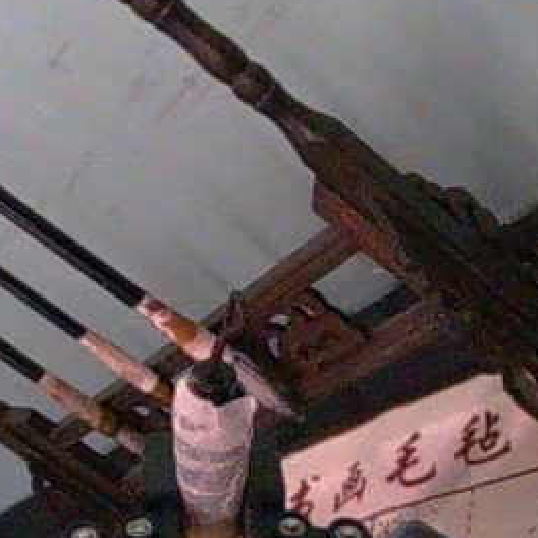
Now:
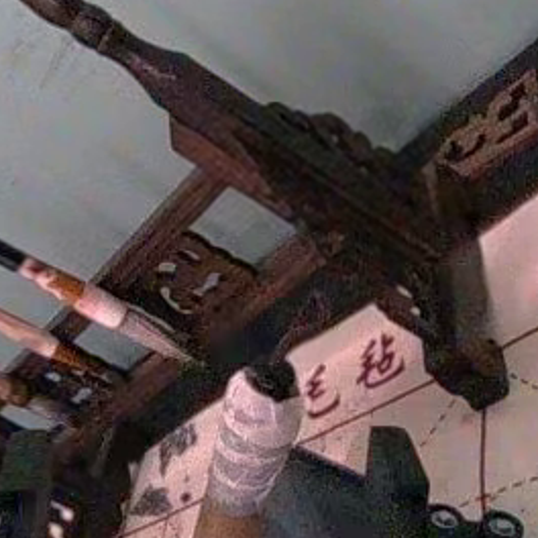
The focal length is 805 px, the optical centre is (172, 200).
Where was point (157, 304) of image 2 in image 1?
[263, 354]
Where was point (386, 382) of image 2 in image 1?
[489, 460]
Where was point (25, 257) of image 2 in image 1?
[143, 294]
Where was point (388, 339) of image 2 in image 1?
[493, 417]
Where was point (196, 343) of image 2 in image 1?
[296, 397]
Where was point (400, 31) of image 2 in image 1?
[527, 109]
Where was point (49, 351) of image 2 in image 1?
[148, 386]
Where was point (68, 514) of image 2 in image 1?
out of view
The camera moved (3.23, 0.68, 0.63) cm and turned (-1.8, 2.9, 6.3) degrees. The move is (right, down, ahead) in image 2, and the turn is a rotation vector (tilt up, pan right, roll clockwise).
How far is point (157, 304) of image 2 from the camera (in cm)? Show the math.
Match in image 1: (263, 354)
Lens distortion: small
Without the rotation = (263, 354) rotated by (1.8, -2.9, -6.3) degrees = (236, 319)
Parallax in x = 236 − 157 = 79 px
Pixels from centre = 236 − 172 = 64 px
Depth = (focal length × move right − pixels from centre × move ahead) ÷ parallax = (805 × 3.23 − 64 × 0.63) ÷ 79 = (2600.15 − 40.32) ÷ 79 = 2559.83 ÷ 79 = 32.4 cm
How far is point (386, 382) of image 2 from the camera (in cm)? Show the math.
Match in image 1: (489, 460)
Lens distortion: small
Without the rotation = (489, 460) rotated by (1.8, -2.9, -6.3) degrees = (465, 395)
Parallax in x = 465 − 386 = 79 px
Pixels from centre = 465 − 172 = 293 px
Depth = (focal length × move right − pixels from centre × move ahead) ÷ parallax = (805 × 3.23 − 293 × 0.63) ÷ 79 = (2600.15 − 184.59) ÷ 79 = 2415.56 ÷ 79 = 30.6 cm
